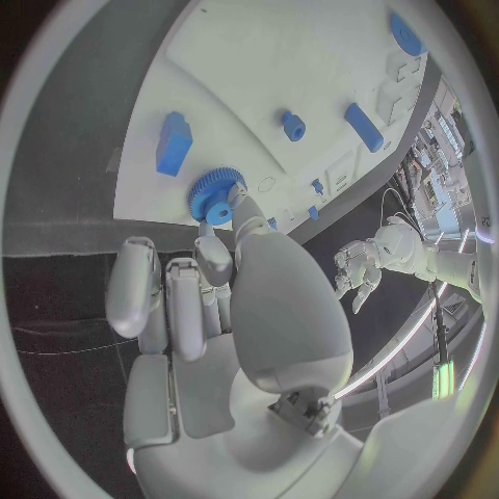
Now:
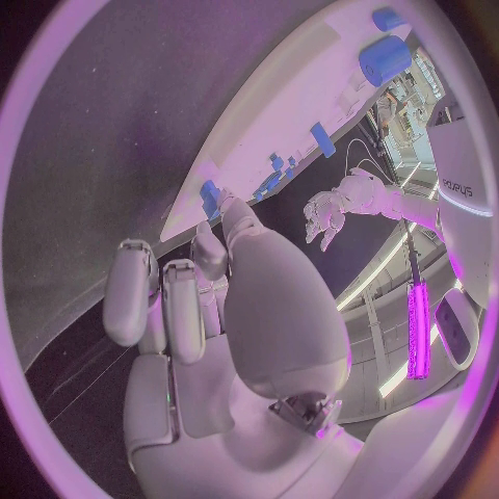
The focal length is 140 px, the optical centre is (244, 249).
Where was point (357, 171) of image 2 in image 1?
[395, 219]
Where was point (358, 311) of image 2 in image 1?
[368, 395]
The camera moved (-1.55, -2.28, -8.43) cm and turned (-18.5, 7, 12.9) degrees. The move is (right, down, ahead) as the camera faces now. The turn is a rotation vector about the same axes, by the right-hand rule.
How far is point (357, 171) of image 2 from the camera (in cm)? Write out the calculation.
Match in image 1: (395, 219)
Lens distortion: too large to triangulate
Estimated depth ≈ 30.2 cm
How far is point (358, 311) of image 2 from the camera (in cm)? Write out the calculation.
Match in image 1: (368, 395)
Lens distortion: too large to triangulate
Estimated depth ≈ 243.6 cm
